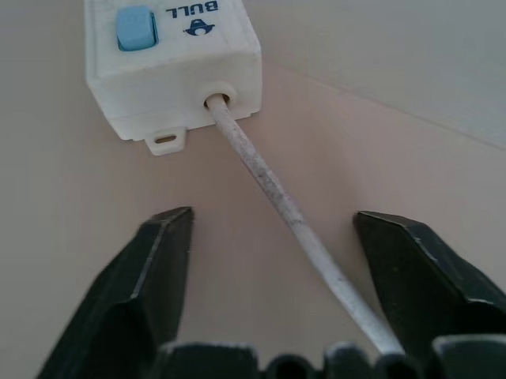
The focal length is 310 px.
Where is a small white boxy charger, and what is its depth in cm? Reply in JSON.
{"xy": [160, 55], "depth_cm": 10.3}
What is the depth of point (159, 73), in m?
0.10
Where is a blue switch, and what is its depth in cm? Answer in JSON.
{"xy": [136, 25], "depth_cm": 10.6}
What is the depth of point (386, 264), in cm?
8.0
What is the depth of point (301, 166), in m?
0.12
